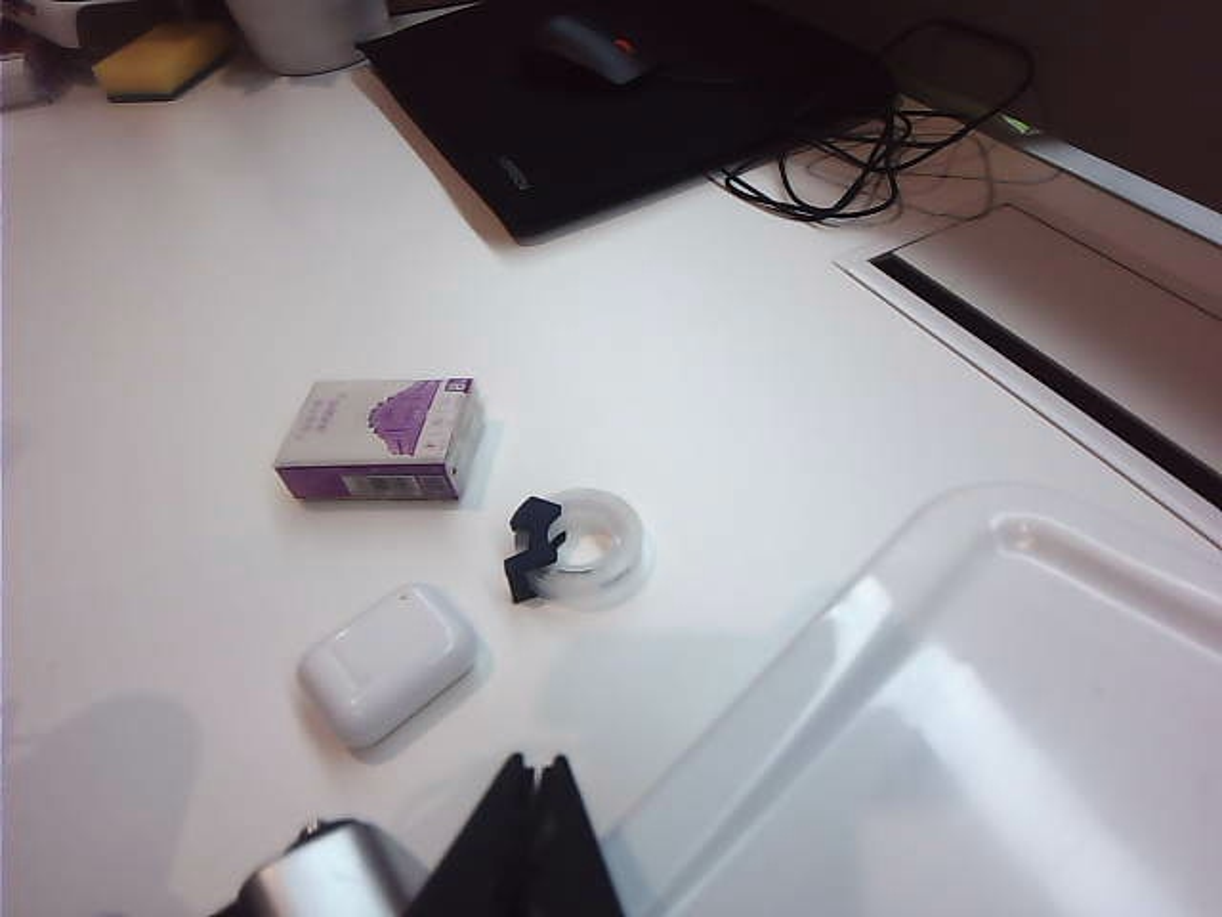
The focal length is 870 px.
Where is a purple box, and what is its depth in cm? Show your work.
Location: (377, 440)
Edges: (283, 439), (478, 439)
Span in pixels = 478 − 283 = 195 px
True span ≈ 8.1 cm
Depth = focal length × true span / span in pixels = 870 × 8.1 / 195 = 36.1 cm
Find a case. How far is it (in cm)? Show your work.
Location: (386, 661)
Edges: (355, 617), (426, 709)
Span in pixels = √((426 − 355)² + (709 − 617)²) = 116 px
True span ≈ 4.2 cm
Depth = focal length × true span / span in pixels = 870 × 4.2 / 116 = 31.5 cm
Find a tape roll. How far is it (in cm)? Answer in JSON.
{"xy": [583, 547], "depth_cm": 33.4}
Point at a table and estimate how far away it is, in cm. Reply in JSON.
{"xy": [193, 383], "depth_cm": 45.6}
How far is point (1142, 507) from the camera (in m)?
0.324
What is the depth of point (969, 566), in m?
0.316
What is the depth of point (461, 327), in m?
0.461
